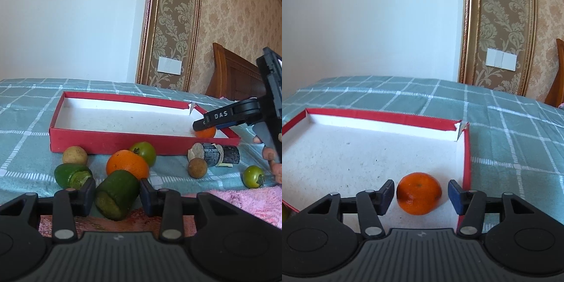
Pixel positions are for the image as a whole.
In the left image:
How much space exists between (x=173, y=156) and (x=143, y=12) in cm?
85.2

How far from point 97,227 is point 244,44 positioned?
1846 millimetres

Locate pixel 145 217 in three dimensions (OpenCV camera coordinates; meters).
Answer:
(0.005, 0.060, 0.135)

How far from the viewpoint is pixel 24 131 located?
0.24m

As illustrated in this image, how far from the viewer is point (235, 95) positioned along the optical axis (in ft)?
4.35

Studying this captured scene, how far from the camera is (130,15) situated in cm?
82.2

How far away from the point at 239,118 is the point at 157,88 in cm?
55.4

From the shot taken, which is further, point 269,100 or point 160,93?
point 160,93

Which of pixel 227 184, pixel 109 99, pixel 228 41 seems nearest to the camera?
pixel 227 184

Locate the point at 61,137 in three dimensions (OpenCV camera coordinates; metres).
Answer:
(-0.093, -0.004, 0.199)

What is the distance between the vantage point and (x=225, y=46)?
4.003 ft

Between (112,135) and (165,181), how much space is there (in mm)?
82

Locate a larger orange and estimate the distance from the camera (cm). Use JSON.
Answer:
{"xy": [127, 165], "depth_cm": 16.3}

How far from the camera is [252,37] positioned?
1.36m

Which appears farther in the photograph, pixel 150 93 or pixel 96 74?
pixel 96 74

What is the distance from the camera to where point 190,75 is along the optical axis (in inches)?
43.35

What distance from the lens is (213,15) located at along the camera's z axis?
1.04m

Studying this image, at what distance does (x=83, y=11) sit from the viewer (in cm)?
70.2
